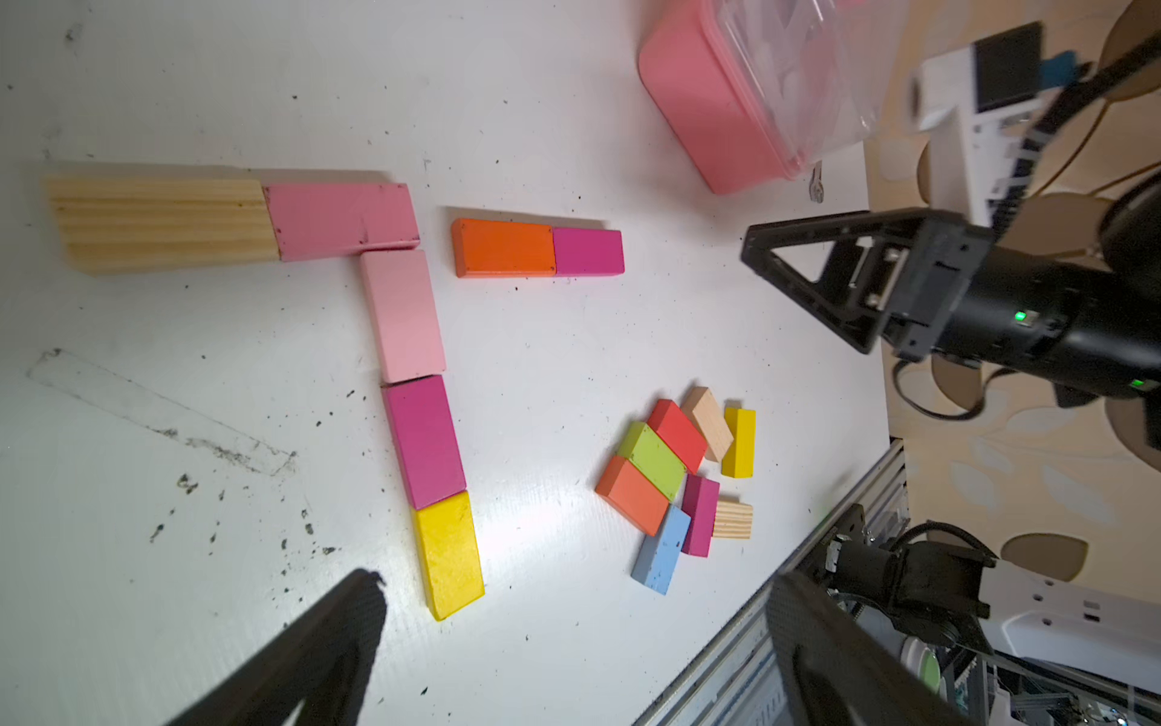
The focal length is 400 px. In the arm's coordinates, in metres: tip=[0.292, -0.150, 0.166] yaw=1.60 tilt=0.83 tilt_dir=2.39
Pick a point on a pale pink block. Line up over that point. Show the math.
Pale pink block: pixel (332, 220)
Spot straight below the gripper: (411, 487)
Offset right in the picture ≈ -0.040 m
Offset up in the picture ≈ 0.119 m
Picture right, in the arm's axes = (cos(yaw), sin(yaw)) = (cos(1.60), sin(1.60)) = (-0.029, 1.000)
Picture up, in the arm's axes = (-sin(yaw), cos(yaw)) = (-1.000, -0.029)
Move = offset right · picture right + offset up · picture up = -0.040 · (-0.029, 1.000) + 0.119 · (-1.000, -0.029) = (-0.118, -0.043) m
Goal = tip + move = (0.292, -0.150) + (-0.118, -0.043) = (0.174, -0.193) m
Distance to move = √((-0.118)² + (-0.043)²) = 0.126 m
Already lined up (within 0.02 m)? 0.126 ≥ 0.02, so no
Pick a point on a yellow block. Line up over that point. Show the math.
Yellow block: pixel (445, 530)
Spot straight below the gripper: (411, 487)
Offset right in the picture ≈ 0.018 m
Offset up in the picture ≈ -0.024 m
Picture right, in the arm's axes = (cos(yaw), sin(yaw)) = (cos(1.60), sin(1.60)) = (-0.029, 1.000)
Picture up, in the arm's axes = (-sin(yaw), cos(yaw)) = (-1.000, -0.029)
Move = offset right · picture right + offset up · picture up = 0.018 · (-0.029, 1.000) + (-0.024) · (-1.000, -0.029) = (0.023, 0.019) m
Goal = tip + move = (0.292, -0.150) + (0.023, 0.019) = (0.315, -0.131) m
Distance to move = √(0.023² + 0.019²) = 0.030 m
Already lined up (within 0.02 m)? 0.030 ≥ 0.02, so no
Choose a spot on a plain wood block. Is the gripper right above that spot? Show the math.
Plain wood block: pixel (135, 225)
Spot straight below the gripper: (411, 487)
Offset right in the picture ≈ -0.101 m
Offset up in the picture ≈ 0.103 m
Picture right, in the arm's axes = (cos(yaw), sin(yaw)) = (cos(1.60), sin(1.60)) = (-0.029, 1.000)
Picture up, in the arm's axes = (-sin(yaw), cos(yaw)) = (-1.000, -0.029)
Move = offset right · picture right + offset up · picture up = -0.101 · (-0.029, 1.000) + 0.103 · (-1.000, -0.029) = (-0.100, -0.104) m
Goal = tip + move = (0.292, -0.150) + (-0.100, -0.104) = (0.192, -0.254) m
Distance to move = √((-0.100)² + (-0.104)²) = 0.144 m
Lined up (within 0.02 m)? 0.144 ≥ 0.02, so no
